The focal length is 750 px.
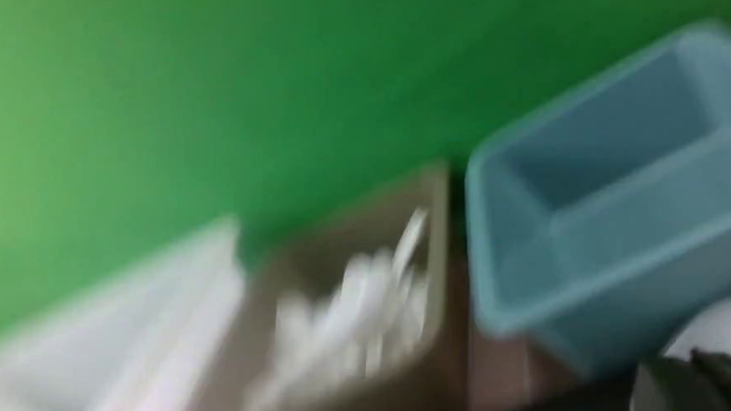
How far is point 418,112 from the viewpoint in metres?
0.621

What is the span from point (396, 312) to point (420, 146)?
143 mm

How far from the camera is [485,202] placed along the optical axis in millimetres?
577

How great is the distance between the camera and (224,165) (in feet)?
2.198

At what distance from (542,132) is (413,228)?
137mm

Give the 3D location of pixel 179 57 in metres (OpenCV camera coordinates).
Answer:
(-0.147, -0.118, 0.614)

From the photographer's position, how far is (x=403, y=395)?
0.492 metres

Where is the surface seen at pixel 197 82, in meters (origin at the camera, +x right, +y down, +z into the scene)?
(-0.136, -0.100, 0.625)

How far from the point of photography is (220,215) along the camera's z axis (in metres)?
0.702

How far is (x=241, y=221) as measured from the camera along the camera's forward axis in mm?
704

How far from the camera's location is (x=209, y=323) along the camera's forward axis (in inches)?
24.33

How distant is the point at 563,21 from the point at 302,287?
33.6 centimetres

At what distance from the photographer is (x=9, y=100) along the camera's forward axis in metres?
0.655

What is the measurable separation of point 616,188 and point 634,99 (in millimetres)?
87

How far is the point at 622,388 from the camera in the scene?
0.454 metres

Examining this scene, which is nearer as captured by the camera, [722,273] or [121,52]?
[722,273]

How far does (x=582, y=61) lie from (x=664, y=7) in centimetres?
7.0

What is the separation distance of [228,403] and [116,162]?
0.238 meters

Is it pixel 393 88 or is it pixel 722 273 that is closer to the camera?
pixel 722 273

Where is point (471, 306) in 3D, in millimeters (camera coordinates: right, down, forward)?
(88, 84, 626)
